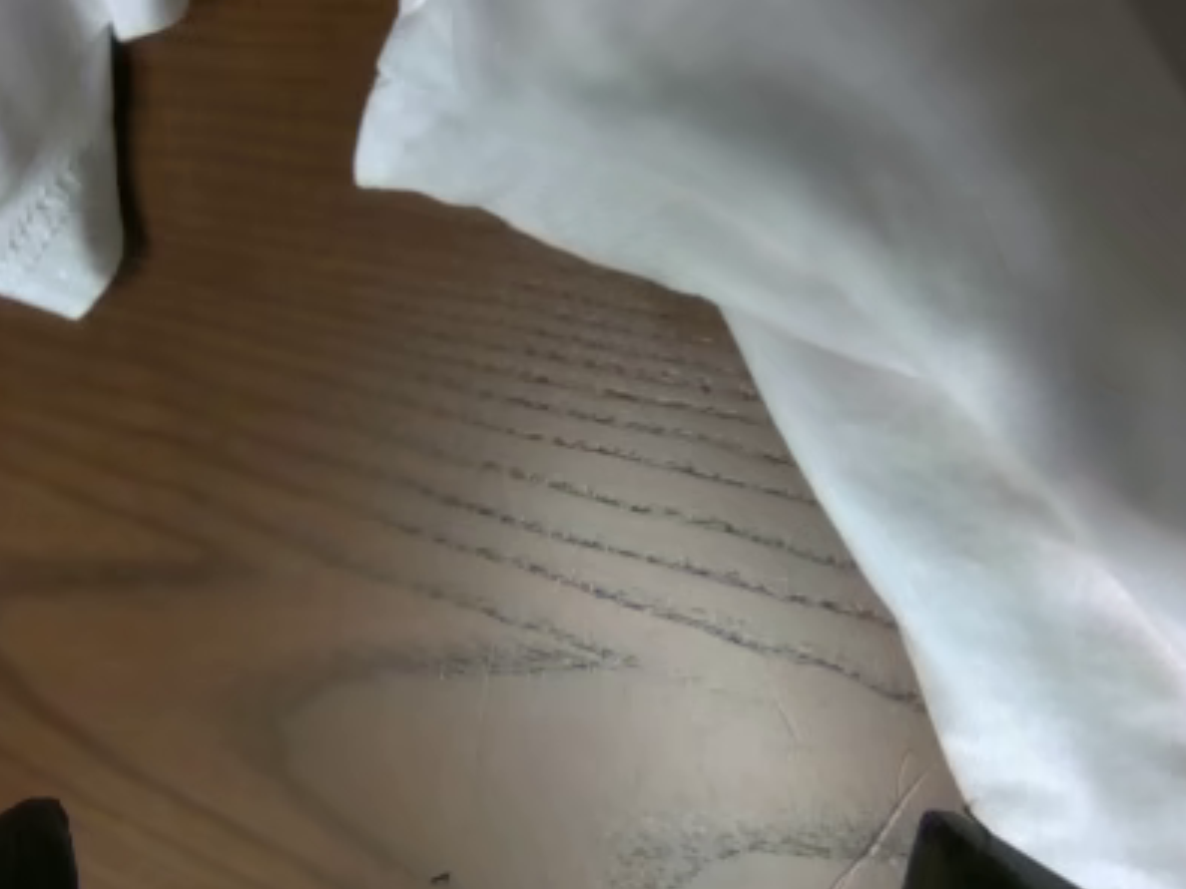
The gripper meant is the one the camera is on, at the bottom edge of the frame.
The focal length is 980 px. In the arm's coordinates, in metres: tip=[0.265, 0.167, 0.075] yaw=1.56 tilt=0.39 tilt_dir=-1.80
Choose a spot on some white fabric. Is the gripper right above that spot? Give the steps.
White fabric: pixel (1136, 492)
Going straight down, the gripper lands at: (680, 571)
Offset right in the image ~ 0.060 m
Offset up in the image ~ 0.030 m
Image right, in the arm's axes = (cos(yaw), sin(yaw)) = (cos(1.56), sin(1.56)) = (0.011, 1.000)
Image up, in the arm's axes = (-sin(yaw), cos(yaw)) = (-1.000, 0.011)
Move = offset right * image right + offset up * image up = 0.060 * (0.011, 1.000) + 0.030 * (-1.000, 0.011) = (-0.029, 0.060) m
Target = tip + move = (0.265, 0.167) + (-0.029, 0.060) = (0.236, 0.227) m
Distance to move = sqrt((-0.029)**2 + 0.060**2) = 0.067 m
Lined up (within 0.02 m)? 0.067 >= 0.02, so no
